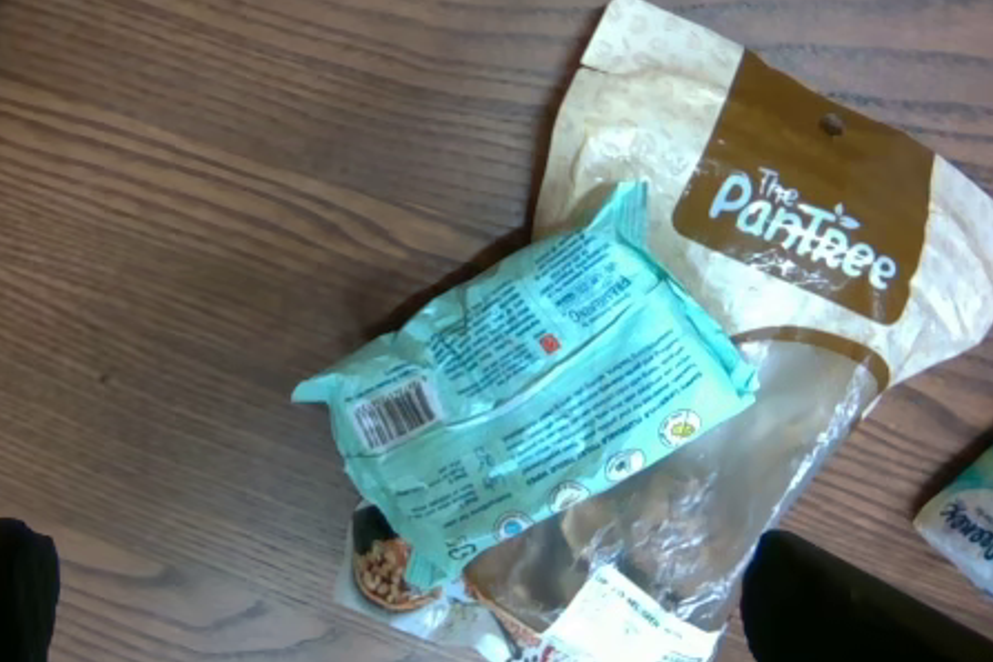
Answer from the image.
Physically, the teal packet located at column 563, row 369 is about 11.3 centimetres in length.
The teal packet located at column 563, row 369 is roughly 7.3 centimetres across.
